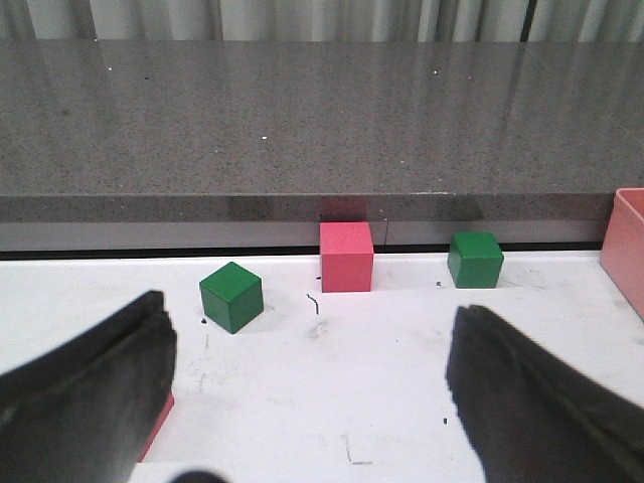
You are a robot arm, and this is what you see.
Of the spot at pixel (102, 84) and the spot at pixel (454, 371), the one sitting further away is the spot at pixel (102, 84).
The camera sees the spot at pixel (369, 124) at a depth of 75.2 centimeters.
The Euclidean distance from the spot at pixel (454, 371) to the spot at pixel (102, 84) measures 90.8 centimeters.
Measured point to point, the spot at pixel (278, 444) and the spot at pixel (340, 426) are 5.7 centimeters apart.
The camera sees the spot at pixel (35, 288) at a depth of 59.0 centimeters.
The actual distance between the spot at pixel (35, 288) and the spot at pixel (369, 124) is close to 49.7 centimeters.
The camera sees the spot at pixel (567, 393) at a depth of 7.6 centimeters.
